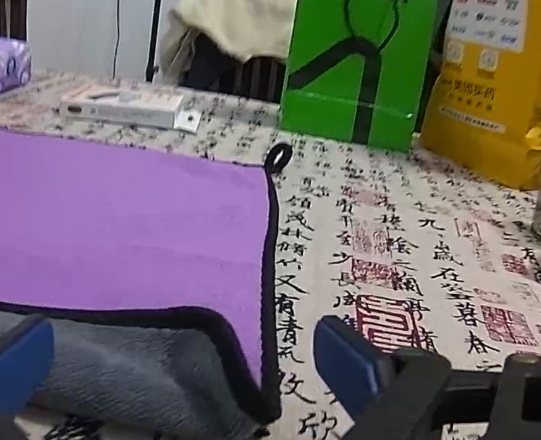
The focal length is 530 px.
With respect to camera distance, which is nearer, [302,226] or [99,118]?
[302,226]

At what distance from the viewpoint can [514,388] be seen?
0.264 ft

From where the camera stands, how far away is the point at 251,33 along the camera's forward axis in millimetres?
1415

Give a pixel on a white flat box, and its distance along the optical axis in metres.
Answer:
[122,109], 0.546 metres

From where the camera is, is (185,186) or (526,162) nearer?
(185,186)

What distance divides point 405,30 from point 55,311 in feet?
1.763

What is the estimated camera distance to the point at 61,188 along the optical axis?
1.144ft

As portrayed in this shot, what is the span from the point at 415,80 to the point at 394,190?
0.195m

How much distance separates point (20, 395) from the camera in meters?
0.101

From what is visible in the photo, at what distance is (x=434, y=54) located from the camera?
2.201ft

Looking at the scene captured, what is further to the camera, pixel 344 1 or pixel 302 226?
pixel 344 1

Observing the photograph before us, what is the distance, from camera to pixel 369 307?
28.7cm

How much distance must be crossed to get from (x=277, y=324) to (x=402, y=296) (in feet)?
0.298

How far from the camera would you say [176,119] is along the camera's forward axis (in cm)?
58.4

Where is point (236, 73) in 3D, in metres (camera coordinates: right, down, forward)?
(-0.090, -0.420, 1.462)

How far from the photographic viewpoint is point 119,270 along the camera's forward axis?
269mm

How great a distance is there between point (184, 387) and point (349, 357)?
0.279 feet

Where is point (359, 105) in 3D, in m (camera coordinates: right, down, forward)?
(0.113, -0.140, 0.636)
